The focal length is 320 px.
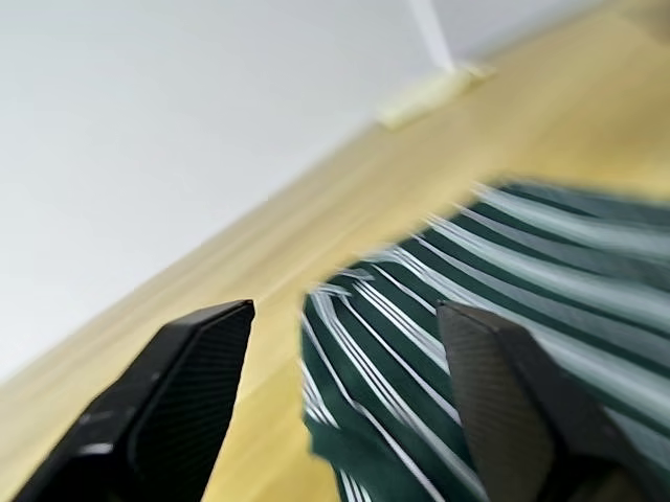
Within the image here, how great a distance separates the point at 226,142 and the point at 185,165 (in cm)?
8.7

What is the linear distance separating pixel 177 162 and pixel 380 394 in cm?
56.3

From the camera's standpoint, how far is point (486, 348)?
2.76 inches

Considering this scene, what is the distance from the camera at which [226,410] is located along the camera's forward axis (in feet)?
0.265

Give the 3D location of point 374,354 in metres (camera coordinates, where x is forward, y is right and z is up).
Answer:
(0.208, 0.023, -0.054)

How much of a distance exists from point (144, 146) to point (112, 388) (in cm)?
60.9

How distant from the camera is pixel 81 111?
487 mm

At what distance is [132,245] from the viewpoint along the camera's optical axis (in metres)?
0.571

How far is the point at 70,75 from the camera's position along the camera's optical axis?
0.470m

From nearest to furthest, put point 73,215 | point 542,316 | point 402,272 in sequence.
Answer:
point 542,316
point 402,272
point 73,215

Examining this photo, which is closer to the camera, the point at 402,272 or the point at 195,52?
the point at 402,272

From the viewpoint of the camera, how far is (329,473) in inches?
6.44

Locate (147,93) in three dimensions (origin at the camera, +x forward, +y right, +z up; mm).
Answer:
(522, -316, 293)

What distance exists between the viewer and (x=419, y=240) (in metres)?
0.276

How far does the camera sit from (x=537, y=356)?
0.063m

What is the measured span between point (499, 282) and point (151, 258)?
1.962ft

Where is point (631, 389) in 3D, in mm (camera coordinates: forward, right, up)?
(133, 124, -50)

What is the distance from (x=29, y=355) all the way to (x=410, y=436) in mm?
687

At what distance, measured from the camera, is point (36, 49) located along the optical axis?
44.1 cm

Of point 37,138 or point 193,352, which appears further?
point 37,138

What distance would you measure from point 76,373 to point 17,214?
0.270 metres

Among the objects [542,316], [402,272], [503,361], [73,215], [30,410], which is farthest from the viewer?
[73,215]

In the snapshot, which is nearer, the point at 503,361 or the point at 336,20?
the point at 503,361
